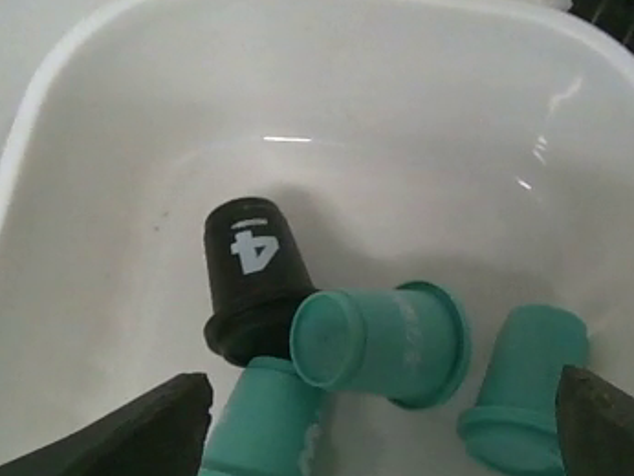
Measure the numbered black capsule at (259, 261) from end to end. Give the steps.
Real size: about 4.6 cm
Edge pixels: (259, 198), (259, 356)
Size in the image = 356 - 198 = 158 px
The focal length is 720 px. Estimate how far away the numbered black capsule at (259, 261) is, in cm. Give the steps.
Depth = focal length * real size / size in the image = 720 * 4.6 / 158 = 21.0 cm
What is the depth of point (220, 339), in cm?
20.0
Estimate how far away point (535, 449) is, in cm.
19.1
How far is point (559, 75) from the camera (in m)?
0.19
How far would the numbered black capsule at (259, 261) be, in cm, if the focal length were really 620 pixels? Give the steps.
Depth = focal length * real size / size in the image = 620 * 4.6 / 158 = 18.1 cm
